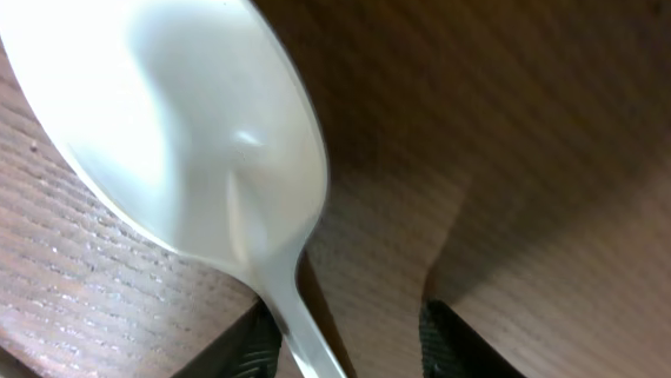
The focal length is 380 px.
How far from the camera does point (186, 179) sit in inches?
2.74

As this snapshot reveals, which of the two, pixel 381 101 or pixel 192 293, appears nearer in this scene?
pixel 381 101

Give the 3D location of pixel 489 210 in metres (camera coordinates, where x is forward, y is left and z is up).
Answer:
(0.083, -0.034, -0.005)

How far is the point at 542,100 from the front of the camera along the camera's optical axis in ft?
0.227

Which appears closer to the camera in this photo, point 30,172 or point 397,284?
point 30,172

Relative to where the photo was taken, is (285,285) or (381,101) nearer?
(381,101)

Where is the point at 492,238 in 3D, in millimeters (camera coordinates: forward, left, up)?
(87, -36, -11)

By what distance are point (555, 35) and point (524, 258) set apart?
0.052 metres

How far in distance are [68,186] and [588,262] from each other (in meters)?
0.117

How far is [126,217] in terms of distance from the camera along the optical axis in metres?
0.077

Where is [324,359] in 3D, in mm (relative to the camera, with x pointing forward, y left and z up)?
(106, 3, -47)

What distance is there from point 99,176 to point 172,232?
0.055 feet

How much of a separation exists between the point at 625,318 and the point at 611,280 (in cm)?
1.9

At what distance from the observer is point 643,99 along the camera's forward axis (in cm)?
7.0

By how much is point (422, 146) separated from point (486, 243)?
3.1 centimetres

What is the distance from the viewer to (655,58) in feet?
0.216

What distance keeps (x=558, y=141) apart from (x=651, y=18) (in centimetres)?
2.5

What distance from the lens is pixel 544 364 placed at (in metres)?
0.116

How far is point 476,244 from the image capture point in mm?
88

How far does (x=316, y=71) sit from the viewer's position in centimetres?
6.5

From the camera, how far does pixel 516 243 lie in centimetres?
8.8
